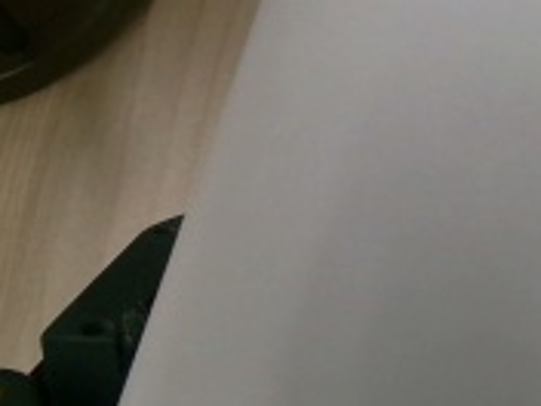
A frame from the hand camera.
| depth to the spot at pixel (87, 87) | 18.6 cm. |
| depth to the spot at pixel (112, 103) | 18.5 cm. |
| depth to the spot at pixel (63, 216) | 17.8 cm. |
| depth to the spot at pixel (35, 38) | 17.8 cm. |
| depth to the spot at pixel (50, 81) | 18.6 cm. |
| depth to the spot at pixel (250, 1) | 18.9 cm. |
